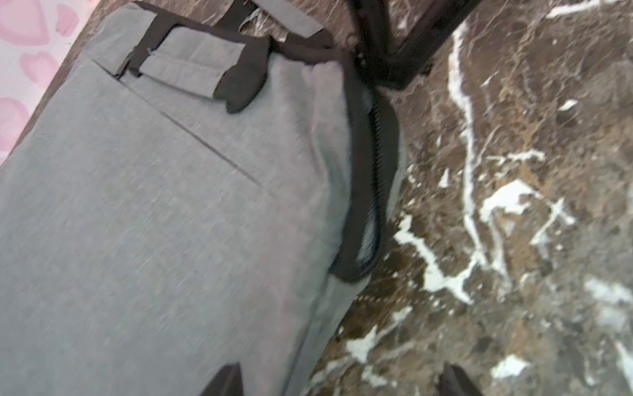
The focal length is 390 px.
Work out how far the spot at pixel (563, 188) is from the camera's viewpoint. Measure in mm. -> 178mm
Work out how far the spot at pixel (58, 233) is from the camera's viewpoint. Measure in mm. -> 273mm
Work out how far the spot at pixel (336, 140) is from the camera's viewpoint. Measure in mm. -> 156mm
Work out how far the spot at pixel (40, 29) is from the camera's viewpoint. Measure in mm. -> 502mm
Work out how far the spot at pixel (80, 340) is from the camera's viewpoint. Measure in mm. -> 228mm
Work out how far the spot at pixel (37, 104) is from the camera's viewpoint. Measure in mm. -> 475mm
